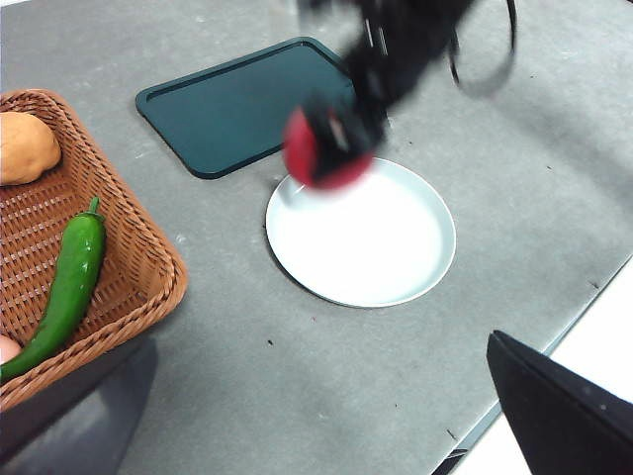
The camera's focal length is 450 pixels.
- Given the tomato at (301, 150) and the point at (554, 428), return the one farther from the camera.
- Measured from the camera, the farther of the tomato at (301, 150) and the point at (554, 428) is the tomato at (301, 150).
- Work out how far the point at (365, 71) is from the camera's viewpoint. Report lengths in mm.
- The camera is separated from the point at (365, 71) by 365 mm.
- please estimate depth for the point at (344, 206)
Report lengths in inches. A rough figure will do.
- The point at (344, 206) is at a depth of 18 in.
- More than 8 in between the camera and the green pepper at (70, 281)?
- Yes
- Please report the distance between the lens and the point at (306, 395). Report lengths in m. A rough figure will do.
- The point at (306, 395) lies at roughly 0.36 m from the camera.
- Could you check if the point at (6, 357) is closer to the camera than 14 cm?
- No
